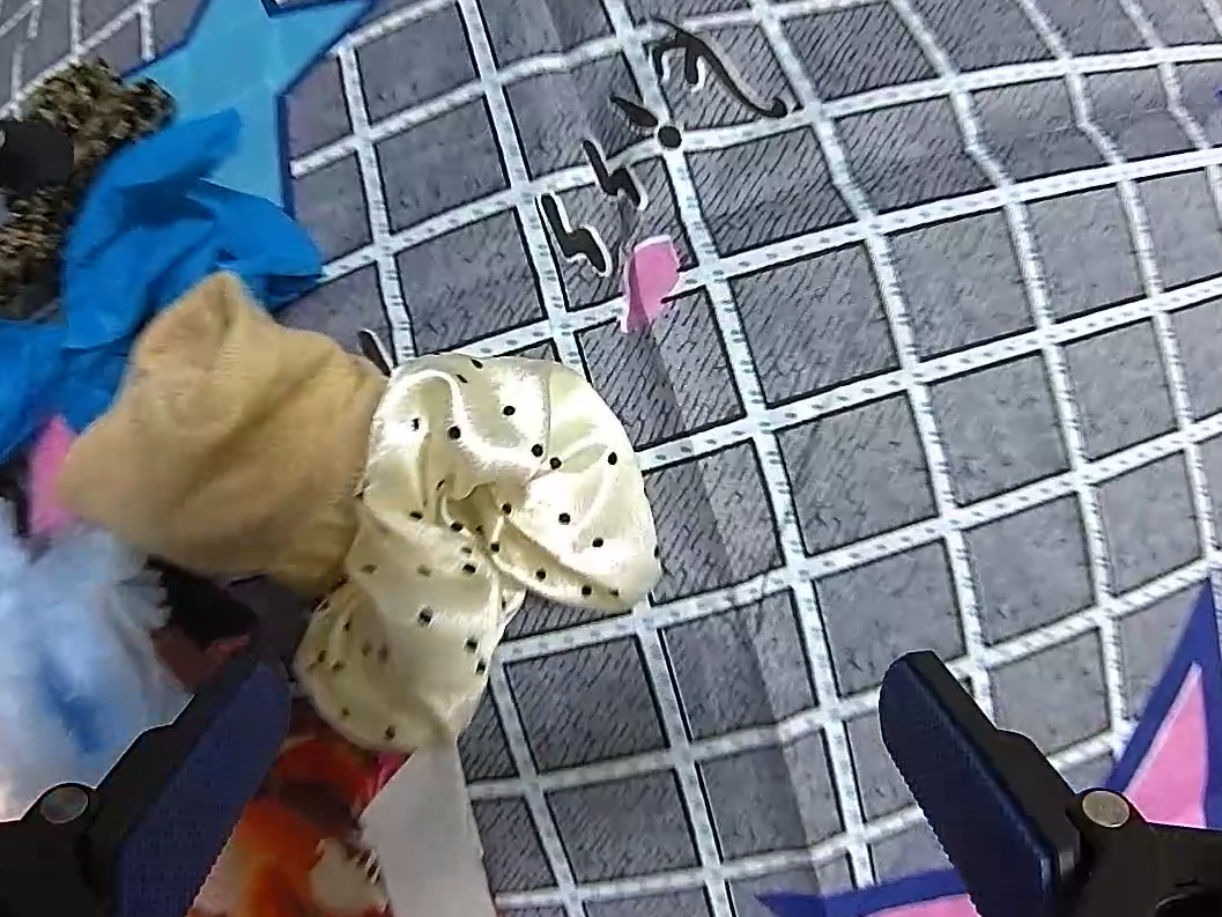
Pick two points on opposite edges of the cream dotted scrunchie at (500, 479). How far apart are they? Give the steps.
Actual size ≈ 8.1 cm
Edges: (436, 742), (558, 365)
Size in pixels = √((558 - 436)² + (742 - 365)²) = 396 px
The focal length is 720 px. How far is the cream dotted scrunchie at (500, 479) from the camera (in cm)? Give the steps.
Distance from the camera = focal length × actual size / size in pixels = 720 × 8.1 / 396 = 14.7 cm
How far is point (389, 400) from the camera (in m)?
0.133
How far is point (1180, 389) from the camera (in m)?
0.152
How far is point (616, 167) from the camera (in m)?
0.181
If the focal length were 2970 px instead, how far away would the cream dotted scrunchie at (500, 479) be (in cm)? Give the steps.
Distance from the camera = focal length × actual size / size in pixels = 2970 × 8.1 / 396 = 60.8 cm
